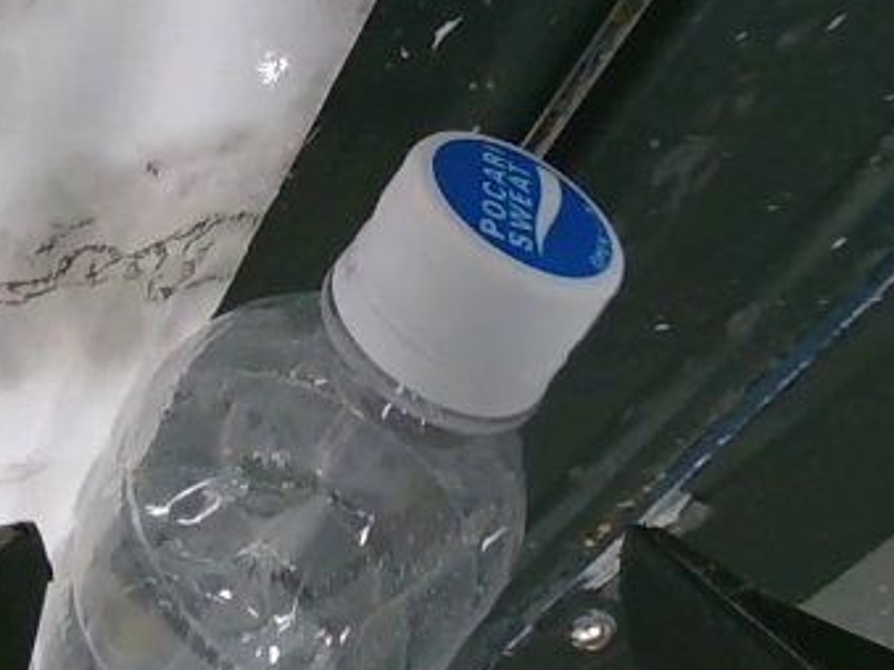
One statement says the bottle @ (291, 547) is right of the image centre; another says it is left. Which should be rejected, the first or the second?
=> the first
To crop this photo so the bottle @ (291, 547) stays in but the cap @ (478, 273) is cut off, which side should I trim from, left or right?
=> right
